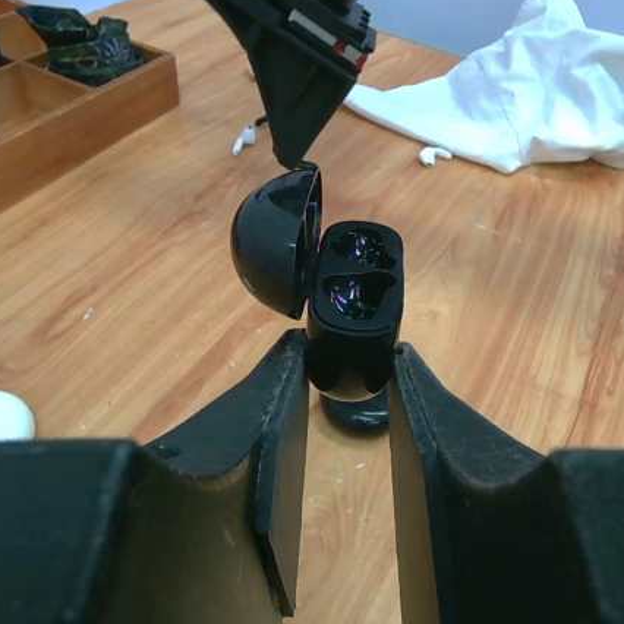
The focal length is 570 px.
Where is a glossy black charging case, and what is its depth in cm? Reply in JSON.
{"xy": [350, 273], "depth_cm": 12.6}
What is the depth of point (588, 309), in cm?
39.6
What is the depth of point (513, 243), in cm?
43.9
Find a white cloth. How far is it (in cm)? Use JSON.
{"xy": [563, 90], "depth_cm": 51.9}
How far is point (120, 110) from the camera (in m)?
0.473
